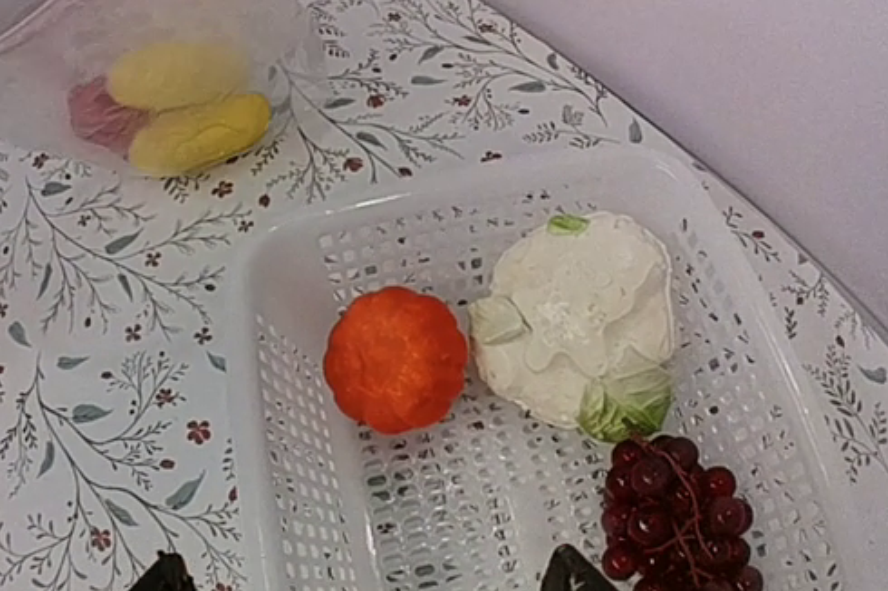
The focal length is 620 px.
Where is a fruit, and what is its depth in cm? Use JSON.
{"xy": [397, 348], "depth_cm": 31.3}
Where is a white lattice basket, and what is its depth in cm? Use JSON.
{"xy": [401, 550], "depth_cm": 31.9}
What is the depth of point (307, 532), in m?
0.27
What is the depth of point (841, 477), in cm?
20.9
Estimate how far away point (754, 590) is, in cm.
22.3
